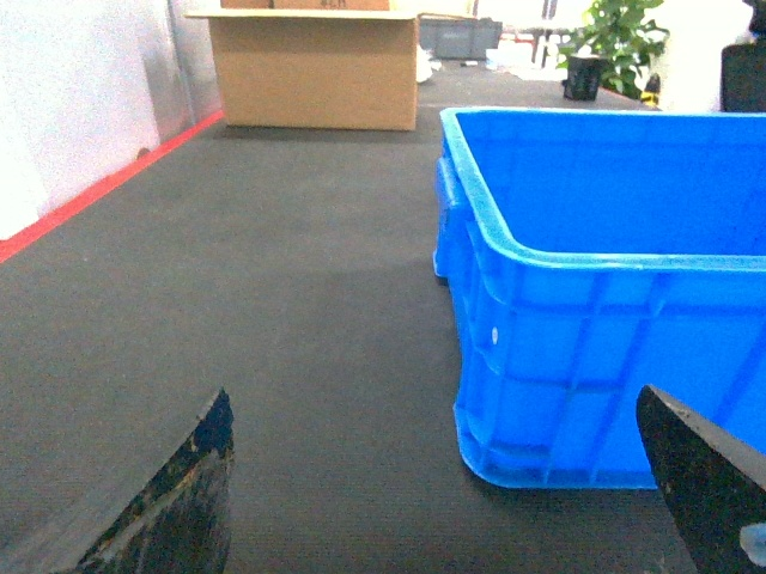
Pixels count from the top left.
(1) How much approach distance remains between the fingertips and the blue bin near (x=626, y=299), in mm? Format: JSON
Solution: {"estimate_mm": 117}
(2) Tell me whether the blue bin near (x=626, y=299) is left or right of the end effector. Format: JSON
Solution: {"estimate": "right"}
